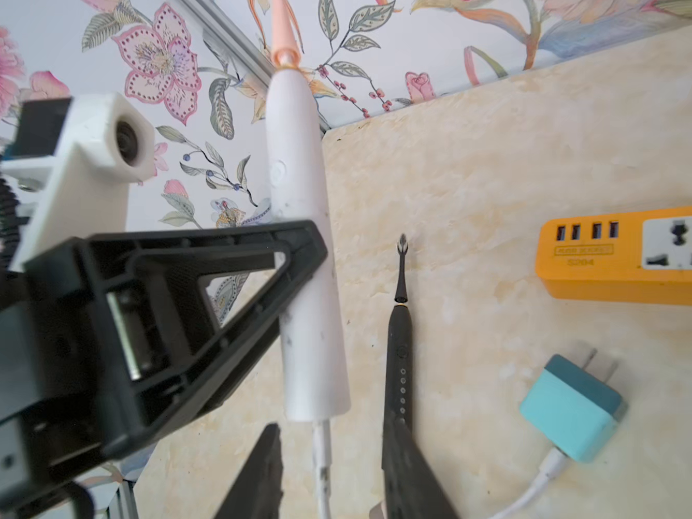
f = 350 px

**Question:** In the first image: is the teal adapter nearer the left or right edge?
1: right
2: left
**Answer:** 1: right

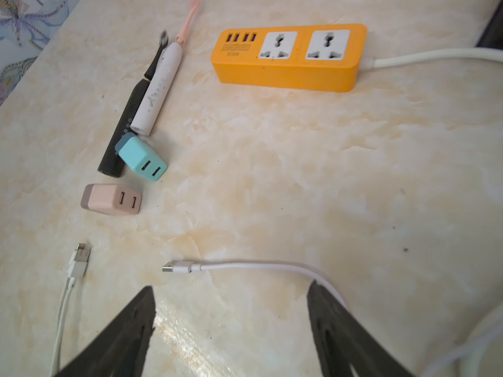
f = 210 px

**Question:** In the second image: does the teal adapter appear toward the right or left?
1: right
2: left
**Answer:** 2: left

